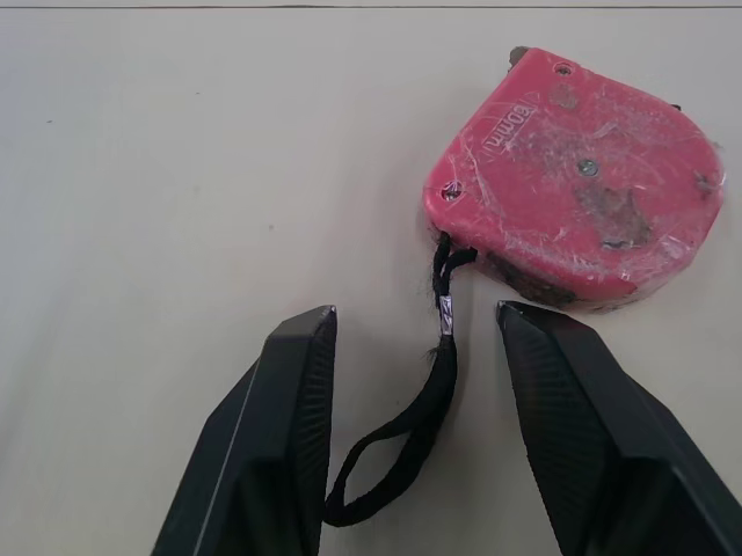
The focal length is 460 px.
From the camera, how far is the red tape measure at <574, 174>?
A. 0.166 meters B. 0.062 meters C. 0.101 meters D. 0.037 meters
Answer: C
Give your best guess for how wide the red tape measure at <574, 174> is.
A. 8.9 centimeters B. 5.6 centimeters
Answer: B
